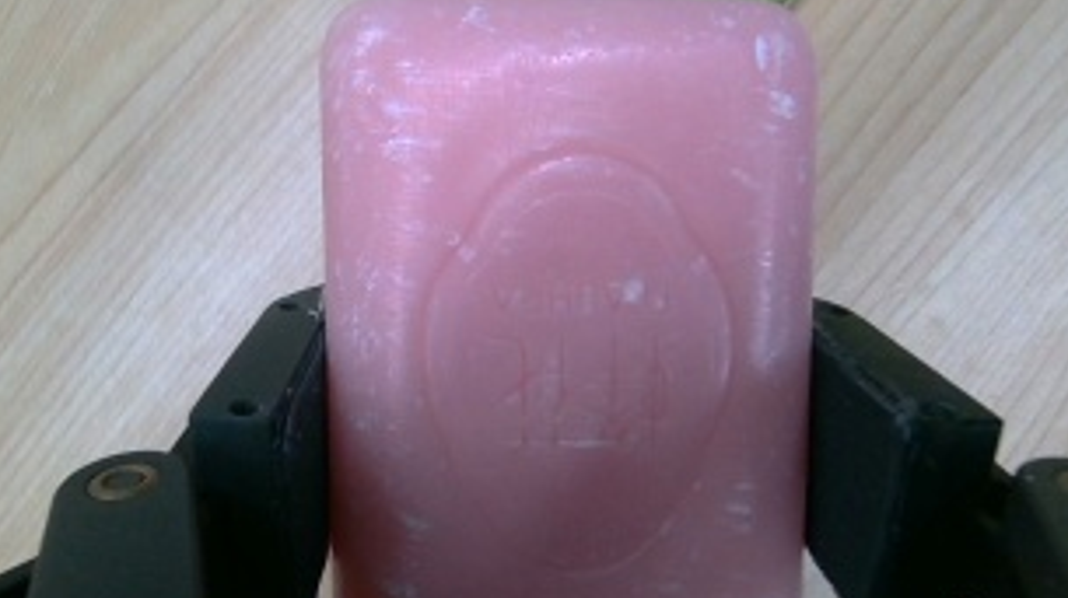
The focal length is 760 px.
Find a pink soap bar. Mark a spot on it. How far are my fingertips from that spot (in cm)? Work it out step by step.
Where the fingertips would meet: at (544, 346), depth ≈ 11.2 cm
Pink soap bar: at (572, 131), depth ≈ 6.5 cm
Ahead = object depth - fingertip depth = 6.5 - 11.2 = -4.7 cm
Right of the fingertips ≈ -0.2 cm
Down from the fingertips ≈ -1.9 cm
Distance = √(ahead² + right² + down²) = √((-4.7)² + (-0.2)² + (-1.9)²) = 5.1 cm
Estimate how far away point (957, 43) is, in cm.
15.7
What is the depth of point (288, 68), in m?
0.160
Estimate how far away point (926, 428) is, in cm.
6.1
